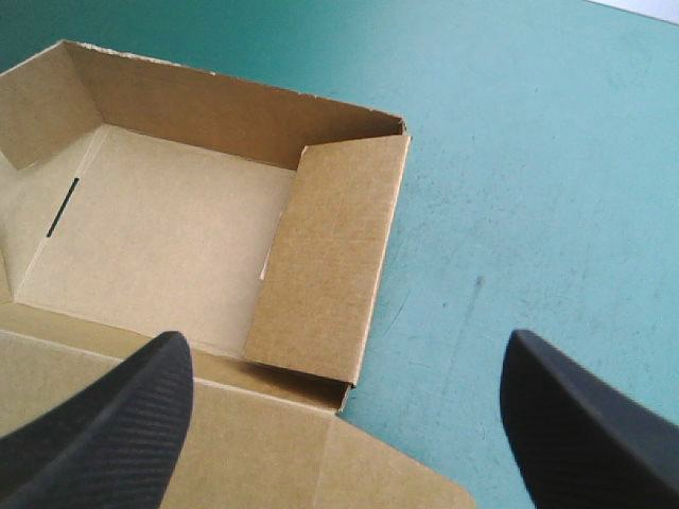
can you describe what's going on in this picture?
an open, empty cardboard box sits on a blue-green surface, with its flaps folded out. two dark gripper fingers reach in from the bottom corners of the view.
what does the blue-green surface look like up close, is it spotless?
no, it has some faint dark smudges and scuff marks on it.
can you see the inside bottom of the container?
yes, the bottom is in plain view.
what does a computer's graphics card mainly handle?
rendering images for the display
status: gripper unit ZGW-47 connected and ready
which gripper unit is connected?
ZGW-47
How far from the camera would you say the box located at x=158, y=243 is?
44.7 cm
